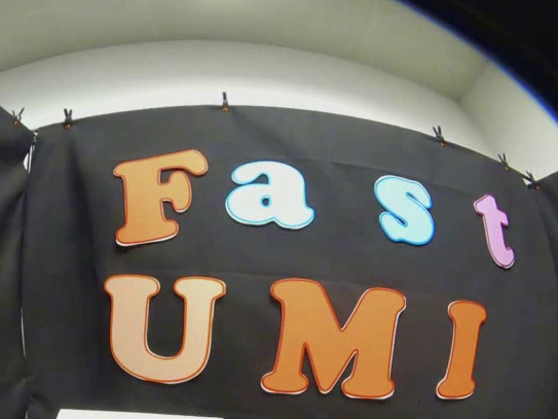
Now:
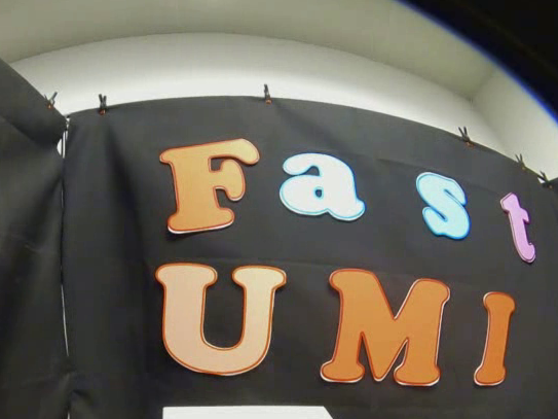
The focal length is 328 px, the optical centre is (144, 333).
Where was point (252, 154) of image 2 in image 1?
[201, 165]
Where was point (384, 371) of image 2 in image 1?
[331, 383]
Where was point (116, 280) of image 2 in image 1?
[70, 290]
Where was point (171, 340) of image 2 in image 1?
[117, 348]
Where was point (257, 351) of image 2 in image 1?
[197, 361]
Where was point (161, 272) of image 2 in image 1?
[109, 283]
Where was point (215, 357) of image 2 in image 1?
[157, 366]
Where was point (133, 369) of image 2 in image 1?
[87, 375]
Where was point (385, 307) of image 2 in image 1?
[331, 317]
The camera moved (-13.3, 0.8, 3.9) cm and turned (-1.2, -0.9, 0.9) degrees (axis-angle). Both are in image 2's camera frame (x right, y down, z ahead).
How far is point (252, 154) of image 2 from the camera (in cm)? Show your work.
In image 1: (201, 165)
Lens distortion: too large to triangulate
Depth by eye ≈ 75.7 cm
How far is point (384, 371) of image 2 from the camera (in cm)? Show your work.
In image 1: (331, 383)
Lens distortion: too large to triangulate
Depth by eye ≈ 67.1 cm
